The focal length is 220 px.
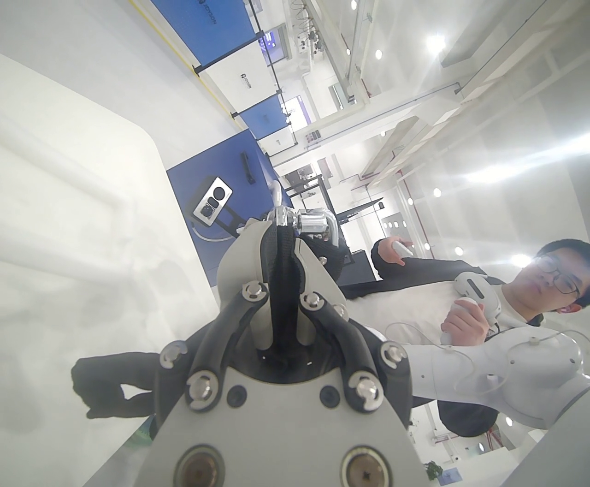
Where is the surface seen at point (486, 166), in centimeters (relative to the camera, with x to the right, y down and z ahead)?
(416.6, -160.2, 435.9)

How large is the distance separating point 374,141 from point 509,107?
3417 mm

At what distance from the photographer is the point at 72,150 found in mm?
348

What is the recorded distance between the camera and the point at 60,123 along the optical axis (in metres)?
0.340

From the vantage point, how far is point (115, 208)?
37.2 centimetres

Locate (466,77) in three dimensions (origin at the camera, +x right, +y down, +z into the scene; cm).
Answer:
(353.1, -326.3, 399.5)

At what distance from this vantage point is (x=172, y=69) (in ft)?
7.778

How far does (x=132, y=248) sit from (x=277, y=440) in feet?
1.336

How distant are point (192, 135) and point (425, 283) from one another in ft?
8.502

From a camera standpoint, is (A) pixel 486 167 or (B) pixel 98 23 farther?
(A) pixel 486 167

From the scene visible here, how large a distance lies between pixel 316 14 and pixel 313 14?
0.374ft

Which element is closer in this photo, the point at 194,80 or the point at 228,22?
the point at 228,22

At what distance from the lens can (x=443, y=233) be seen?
233.51 inches

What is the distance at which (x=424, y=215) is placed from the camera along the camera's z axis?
6535mm

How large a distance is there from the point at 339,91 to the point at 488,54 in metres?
3.267

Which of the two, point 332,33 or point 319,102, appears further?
point 319,102

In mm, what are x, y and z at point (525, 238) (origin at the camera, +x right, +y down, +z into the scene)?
(4534, -92, 3886)

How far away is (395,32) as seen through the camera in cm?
412.8

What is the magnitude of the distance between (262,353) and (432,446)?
24.316 feet

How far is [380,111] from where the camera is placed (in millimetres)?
5026

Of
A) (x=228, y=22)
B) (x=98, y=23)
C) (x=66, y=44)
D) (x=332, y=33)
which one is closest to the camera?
(x=66, y=44)

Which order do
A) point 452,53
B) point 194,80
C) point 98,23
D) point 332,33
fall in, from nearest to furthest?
point 98,23 < point 194,80 < point 452,53 < point 332,33

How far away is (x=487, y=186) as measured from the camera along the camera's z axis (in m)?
4.445
